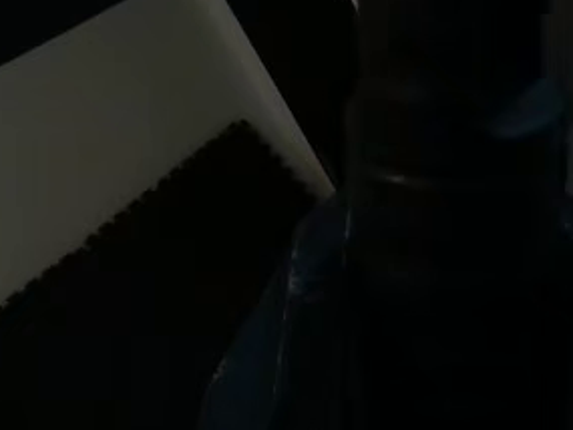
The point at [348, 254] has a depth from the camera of 8.2cm.
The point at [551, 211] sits 7.3cm from the camera.
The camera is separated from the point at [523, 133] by 6.9cm.
